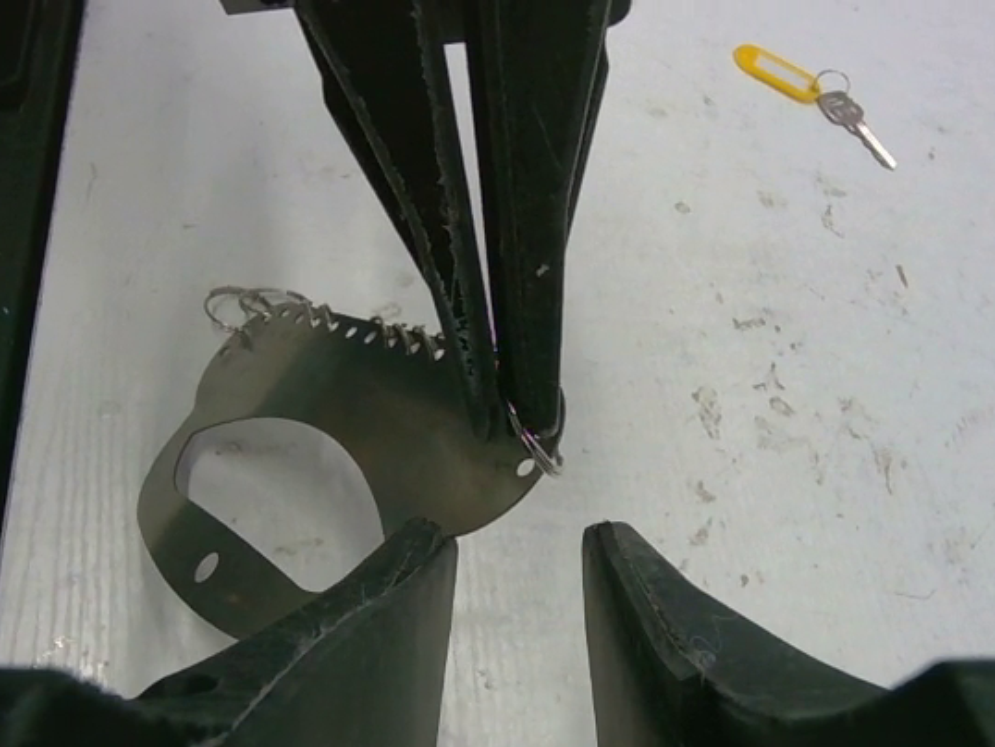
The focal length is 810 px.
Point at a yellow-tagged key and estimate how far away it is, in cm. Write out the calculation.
Pixel: (759, 63)
Edges: (735, 50), (818, 95)
Size in pixels = sqrt((818 - 735)^2 + (95 - 50)^2) = 94 px
Actual size: about 4.9 cm
Depth = focal length * actual size / size in pixels = 810 * 4.9 / 94 = 42.2 cm
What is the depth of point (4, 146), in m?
0.27
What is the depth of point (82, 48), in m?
0.30
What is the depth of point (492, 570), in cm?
24.9
